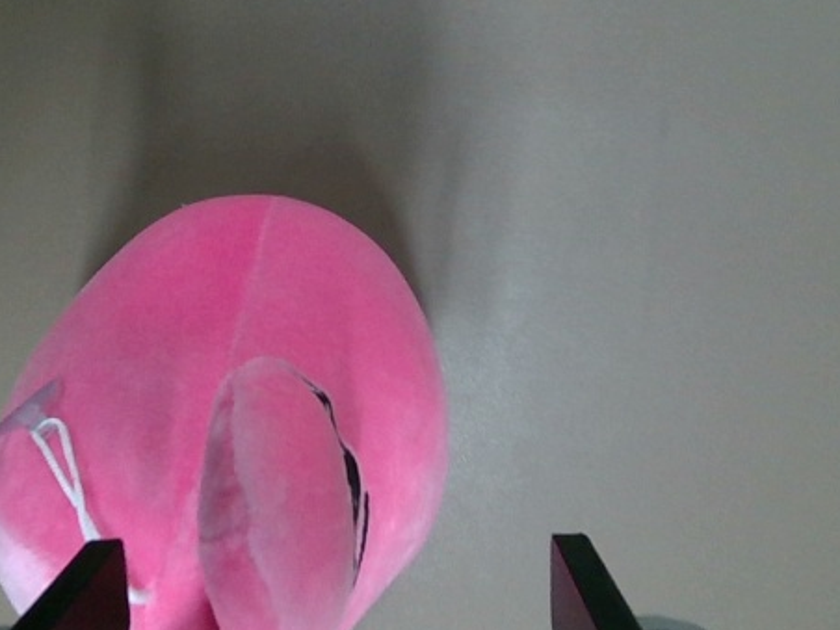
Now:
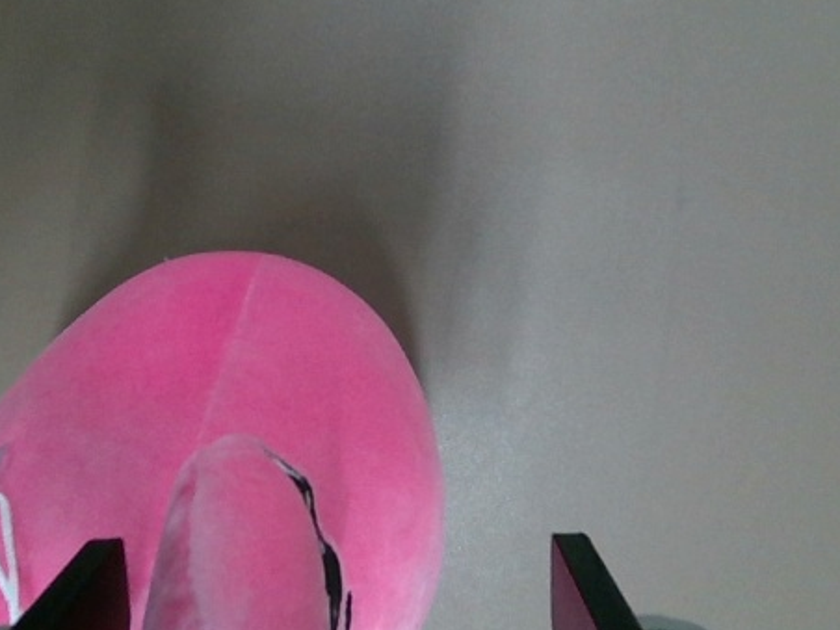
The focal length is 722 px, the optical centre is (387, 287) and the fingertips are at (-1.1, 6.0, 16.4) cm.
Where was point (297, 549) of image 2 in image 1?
[323, 447]
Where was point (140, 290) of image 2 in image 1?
[163, 234]
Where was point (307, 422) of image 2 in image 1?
[323, 346]
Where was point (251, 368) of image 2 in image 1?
[270, 301]
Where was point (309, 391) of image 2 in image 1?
[323, 319]
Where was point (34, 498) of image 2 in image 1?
[88, 421]
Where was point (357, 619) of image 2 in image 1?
[374, 515]
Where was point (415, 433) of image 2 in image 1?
[419, 354]
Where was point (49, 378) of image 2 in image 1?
[89, 316]
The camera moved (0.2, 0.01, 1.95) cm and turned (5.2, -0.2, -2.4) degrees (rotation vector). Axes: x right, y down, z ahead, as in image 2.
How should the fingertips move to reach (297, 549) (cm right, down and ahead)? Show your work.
Same point in image 1: (323, 447)
Lens distortion: small
Without the rotation = (323, 447) rotated by (-5.2, 0.2, 2.4) degrees = (316, 514)
Shift in y = 514 - 549 = -35 px
Pixels from centre = 514 - 287 = 227 px
Depth = (focal length * move down - pixels from centre * move ahead) / shift = (722 * 0.01 - 227 * 1.95) / (-35) = (7.22 - 442.65) / (-35) = -435.43 / (-35) = 12.4 cm
Right of the camera = (x - centre x) * depth / focal length = (297 - 387) * 12.4 / 722 = -1.5 cm
Down from the camera = (y - centre y) * depth / focal length = (549 - 287) * 12.4 / 722 = 4.5 cm
From the fingertips = (right, down, depth) - fingertips = (-1.5, 4.5, 12.4) - (-1.1, 6.0, 16.4) = (-0.4, -1.5, -4.0) cm
Between the fingers? no
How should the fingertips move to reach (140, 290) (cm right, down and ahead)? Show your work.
Same point in image 1: (163, 234)
Lens distortion: small
Without the rotation = (163, 234) rotated by (-5.2, 0.2, 2.4) degrees = (167, 290)
Shift in x = 167 - 140 = 27 px
Pixels from centre = 167 - 387 = -220 px
Depth = (focal length * move right - pixels from centre * move ahead) / shift = (722 * 0.2 - (-220) * 1.95) / 27 = (144.4 - (-429)) / 27 = 573.4 / 27 = 21.2 cm
Right of the camera = (x - centre x) * depth / focal length = (140 - 387) * 21.2 / 722 = -7.3 cm
Down from the camera = (y - centre y) * depth / focal length = (290 - 287) * 21.2 / 722 = 0.1 cm
From the fingertips = (right, down, depth) - fingertips = (-7.3, 0.1, 21.2) - (-1.1, 6.0, 16.4) = (-6.2, -5.9, 4.8) cm
Between the fingers? no
